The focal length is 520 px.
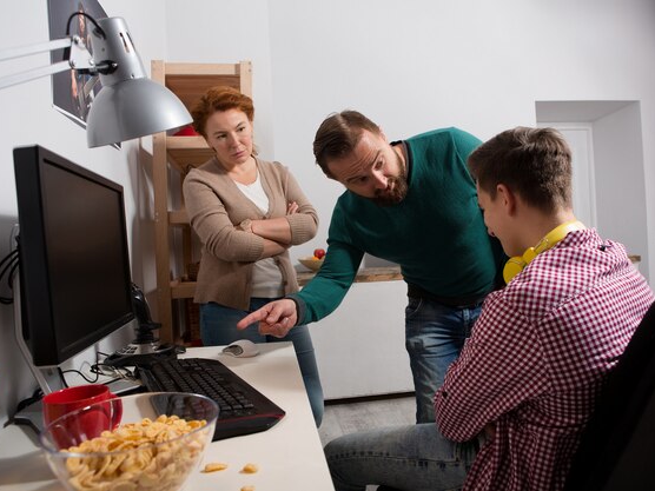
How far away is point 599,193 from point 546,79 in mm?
1274

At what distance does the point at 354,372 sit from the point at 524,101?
2173 millimetres

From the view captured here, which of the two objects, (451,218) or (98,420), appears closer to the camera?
(98,420)

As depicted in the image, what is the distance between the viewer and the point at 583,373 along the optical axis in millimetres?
747

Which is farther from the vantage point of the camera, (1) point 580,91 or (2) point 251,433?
(1) point 580,91

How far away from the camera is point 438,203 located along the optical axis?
144cm

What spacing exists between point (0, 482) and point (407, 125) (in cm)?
308

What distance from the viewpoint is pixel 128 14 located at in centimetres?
204

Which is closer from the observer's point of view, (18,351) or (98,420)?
(98,420)

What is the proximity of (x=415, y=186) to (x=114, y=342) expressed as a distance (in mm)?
987

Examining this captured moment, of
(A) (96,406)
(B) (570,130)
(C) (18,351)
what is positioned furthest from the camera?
(B) (570,130)

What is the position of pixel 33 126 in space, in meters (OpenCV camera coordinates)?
(-0.59, -0.24, 1.06)

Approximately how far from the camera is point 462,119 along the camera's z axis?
3.43 m

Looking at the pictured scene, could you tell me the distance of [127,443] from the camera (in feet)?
1.86

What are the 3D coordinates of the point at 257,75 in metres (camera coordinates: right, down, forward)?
(-0.40, -0.96, 2.96)

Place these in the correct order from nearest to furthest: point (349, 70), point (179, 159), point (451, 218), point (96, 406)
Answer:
1. point (96, 406)
2. point (451, 218)
3. point (179, 159)
4. point (349, 70)

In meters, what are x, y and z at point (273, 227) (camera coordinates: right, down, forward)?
(-0.17, -0.06, 1.67)

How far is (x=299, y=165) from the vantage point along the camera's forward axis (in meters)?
3.28

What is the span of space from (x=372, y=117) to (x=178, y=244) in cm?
147

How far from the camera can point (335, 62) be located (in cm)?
331

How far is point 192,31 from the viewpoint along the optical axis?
296cm

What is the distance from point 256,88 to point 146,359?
2.04 metres

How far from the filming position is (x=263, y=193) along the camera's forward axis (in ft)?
5.89
